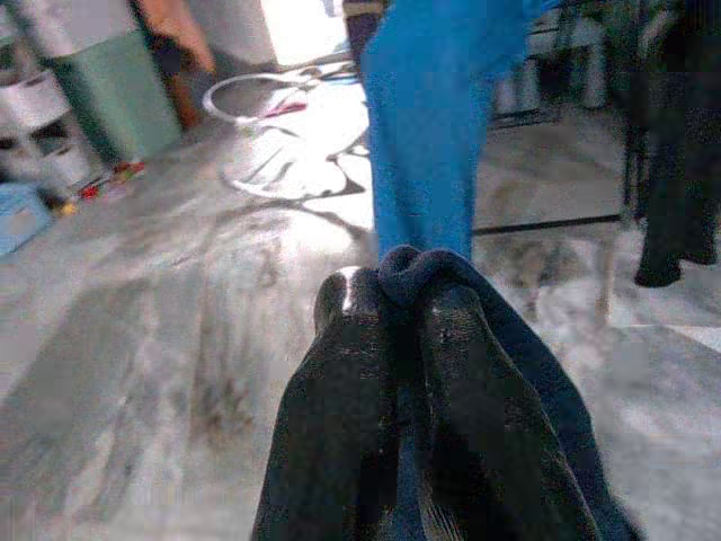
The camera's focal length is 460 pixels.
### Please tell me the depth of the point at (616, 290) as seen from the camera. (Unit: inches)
I'd estimate 41.7 in.

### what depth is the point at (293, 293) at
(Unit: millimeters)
The camera is 1233 mm from the point at (293, 293).

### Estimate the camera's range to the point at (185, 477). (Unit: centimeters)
The camera is 88.5 cm from the point at (185, 477).

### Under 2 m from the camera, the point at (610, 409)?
Yes.

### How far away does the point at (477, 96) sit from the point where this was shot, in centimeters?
It's 71.8 cm away.

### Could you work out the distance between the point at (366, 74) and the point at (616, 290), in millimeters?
Somewhere around 810 mm.

